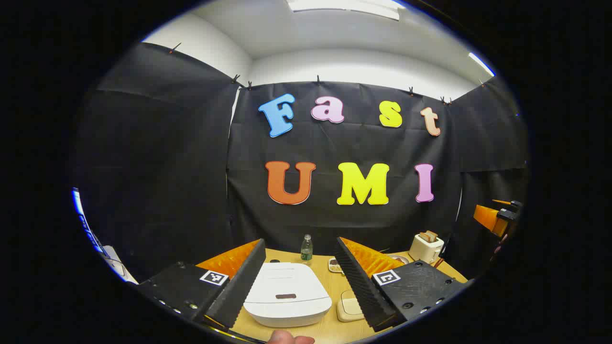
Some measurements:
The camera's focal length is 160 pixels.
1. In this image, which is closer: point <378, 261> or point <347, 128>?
Point <378, 261>
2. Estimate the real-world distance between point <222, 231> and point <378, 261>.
102.7 cm
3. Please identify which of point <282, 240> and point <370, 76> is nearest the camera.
Point <282, 240>
